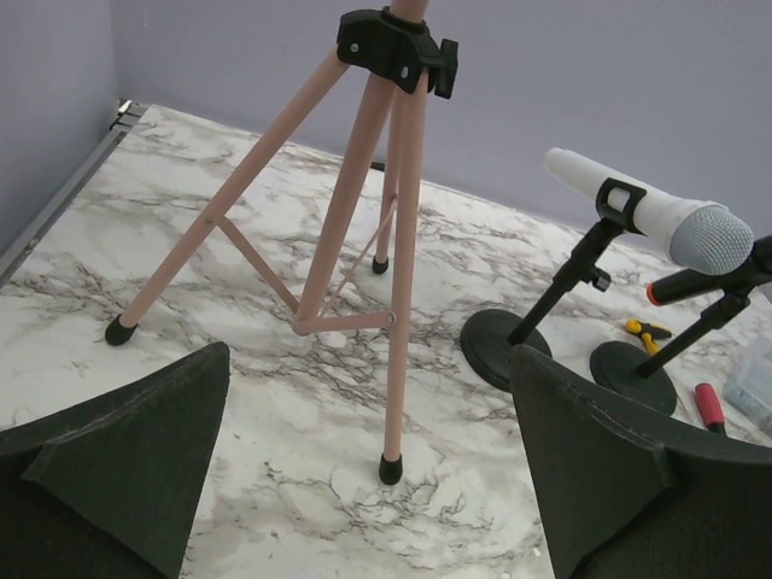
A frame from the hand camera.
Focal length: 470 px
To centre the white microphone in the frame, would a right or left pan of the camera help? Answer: Right
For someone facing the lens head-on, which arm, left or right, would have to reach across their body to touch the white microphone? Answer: Right
